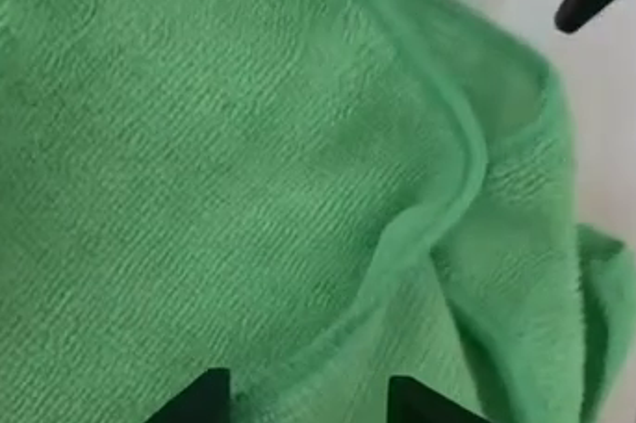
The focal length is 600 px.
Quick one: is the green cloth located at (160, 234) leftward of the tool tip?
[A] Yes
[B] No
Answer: [A]
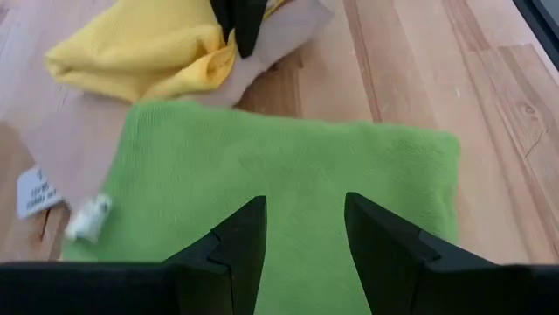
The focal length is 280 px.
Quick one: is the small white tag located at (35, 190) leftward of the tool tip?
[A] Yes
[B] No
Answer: [A]
